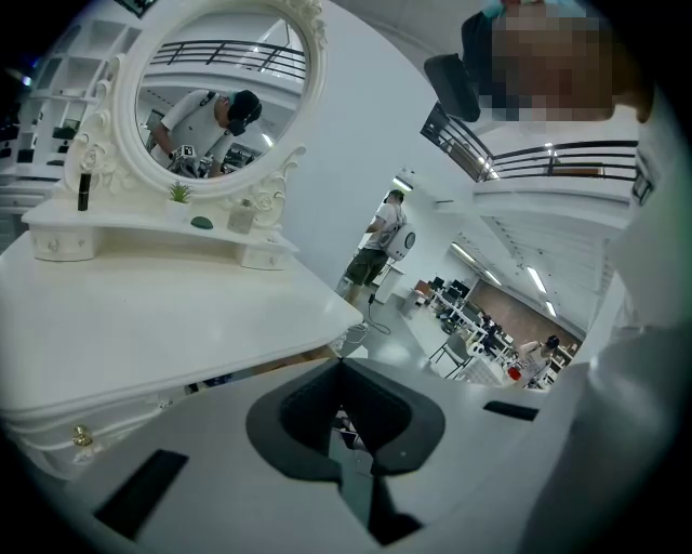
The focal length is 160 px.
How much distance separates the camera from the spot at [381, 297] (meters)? 3.12
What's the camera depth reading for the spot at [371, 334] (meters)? 2.07
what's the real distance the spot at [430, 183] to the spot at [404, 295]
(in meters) 2.54
